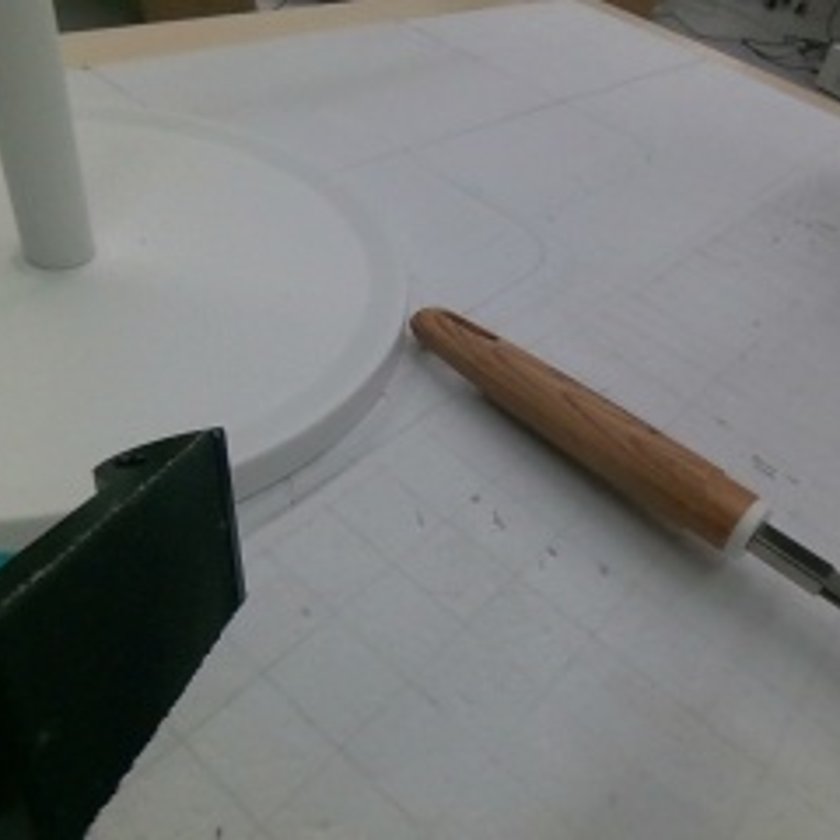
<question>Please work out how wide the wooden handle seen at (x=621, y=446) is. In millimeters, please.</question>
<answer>18 millimeters</answer>
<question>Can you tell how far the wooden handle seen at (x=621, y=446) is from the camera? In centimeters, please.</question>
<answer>20.6 centimeters</answer>
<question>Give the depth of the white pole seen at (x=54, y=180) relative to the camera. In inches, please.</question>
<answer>8.1 inches</answer>
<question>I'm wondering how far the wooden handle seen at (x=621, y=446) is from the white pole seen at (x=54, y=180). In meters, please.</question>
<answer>0.171 meters</answer>
